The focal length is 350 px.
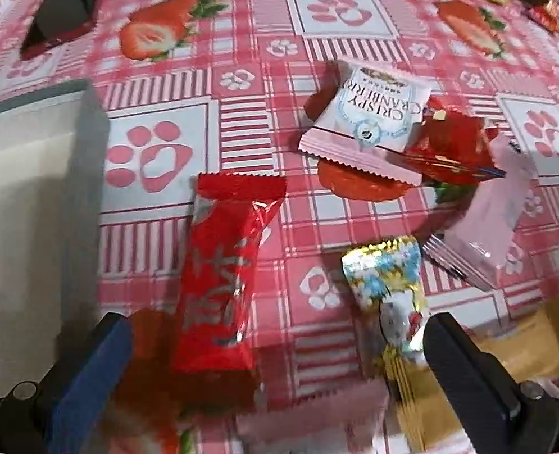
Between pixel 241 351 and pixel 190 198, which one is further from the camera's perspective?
pixel 190 198

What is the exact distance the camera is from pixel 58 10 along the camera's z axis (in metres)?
0.221

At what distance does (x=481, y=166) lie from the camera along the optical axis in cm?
13.1

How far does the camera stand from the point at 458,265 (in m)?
0.136

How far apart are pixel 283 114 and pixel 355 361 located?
0.410ft

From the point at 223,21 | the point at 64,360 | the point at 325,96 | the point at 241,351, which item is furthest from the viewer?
the point at 223,21

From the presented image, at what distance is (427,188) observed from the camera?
6.21 inches

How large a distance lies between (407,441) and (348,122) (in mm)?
138

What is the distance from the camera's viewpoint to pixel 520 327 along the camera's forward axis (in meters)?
0.117

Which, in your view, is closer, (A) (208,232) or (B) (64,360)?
(B) (64,360)

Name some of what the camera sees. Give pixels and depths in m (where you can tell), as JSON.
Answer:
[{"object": "shiny blue-and-gold candy wrapper", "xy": [389, 289], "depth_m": 0.128}, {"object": "tan flat packet", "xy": [505, 362]}, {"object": "long red foil snack packet", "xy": [224, 278], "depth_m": 0.121}, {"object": "crumpled red wrapper", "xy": [451, 143], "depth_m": 0.134}]

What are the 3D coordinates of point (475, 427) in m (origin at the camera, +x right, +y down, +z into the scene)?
(0.051, 0.052, 0.068)

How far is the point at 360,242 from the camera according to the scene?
14.7 cm

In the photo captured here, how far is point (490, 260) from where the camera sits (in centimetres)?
13.0

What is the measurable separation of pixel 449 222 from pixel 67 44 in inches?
11.57

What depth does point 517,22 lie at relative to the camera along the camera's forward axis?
237mm

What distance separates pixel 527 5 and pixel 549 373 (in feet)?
1.294

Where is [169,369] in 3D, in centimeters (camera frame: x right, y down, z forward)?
(-4.0, 5.2, 11.3)
